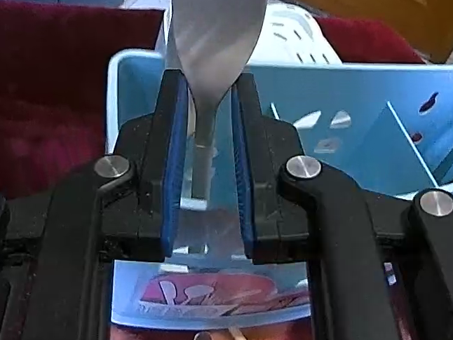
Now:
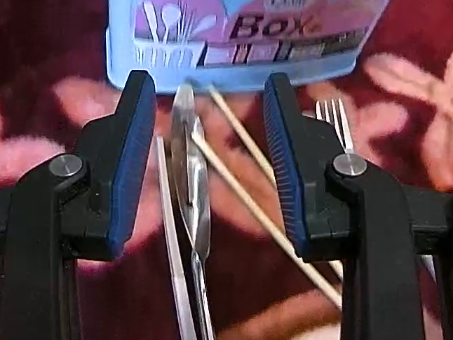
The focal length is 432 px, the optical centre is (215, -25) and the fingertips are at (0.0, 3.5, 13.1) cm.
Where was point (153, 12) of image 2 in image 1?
[171, 291]
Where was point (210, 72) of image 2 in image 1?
[236, 317]
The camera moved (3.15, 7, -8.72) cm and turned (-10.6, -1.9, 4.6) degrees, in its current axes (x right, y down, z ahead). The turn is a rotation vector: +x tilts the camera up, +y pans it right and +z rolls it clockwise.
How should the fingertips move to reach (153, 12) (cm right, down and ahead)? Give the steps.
In image 1: (171, 291)
Lens distortion: too large to triangulate
Estimated depth ≈ 23.5 cm
Right of the camera = (x - centre x) × depth / focal length = (153 - 215) × 23.5 / 432 = -3.4 cm
Down from the camera = (y - centre y) × depth / focal length = (12 - (-25)) × 23.5 / 432 = 2.0 cm
From the fingertips = (right, down, depth) - fingertips = (-3.4, 2.0, 23.5) - (0.0, 3.5, 13.1) = (-3.4, -1.5, 10.4) cm
If I closed now, would that point be between the fingertips? no
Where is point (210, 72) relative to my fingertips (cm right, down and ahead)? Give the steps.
In image 1: (236, 317)
Lens distortion: too large to triangulate
Estimated depth ≈ 27.5 cm
Right of the camera = (x - centre x) × depth / focal length = (210 - 215) × 27.5 / 432 = -0.3 cm
Down from the camera = (y - centre y) × depth / focal length = (72 - (-25)) × 27.5 / 432 = 6.2 cm
From the fingertips = (right, down, depth) - fingertips = (-0.3, 6.2, 27.5) - (0.0, 3.5, 13.1) = (-0.3, 2.7, 14.4) cm
If I closed now, would that point be between the fingertips? no
